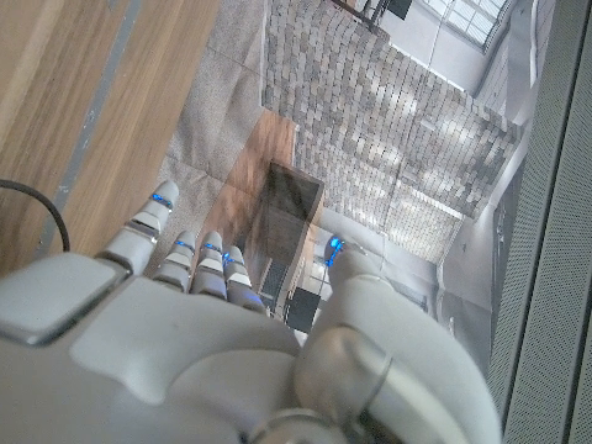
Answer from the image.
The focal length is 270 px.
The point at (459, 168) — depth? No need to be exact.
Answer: about 72 cm
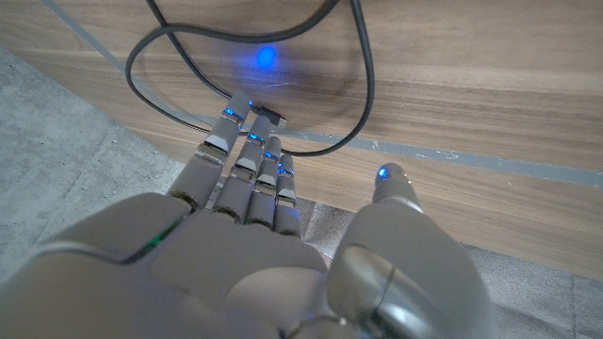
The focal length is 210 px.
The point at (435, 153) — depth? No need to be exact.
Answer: about 18 cm
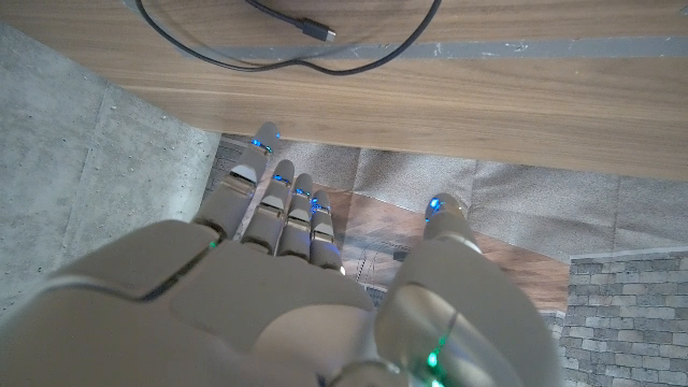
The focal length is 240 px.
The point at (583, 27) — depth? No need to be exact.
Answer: about 16 cm
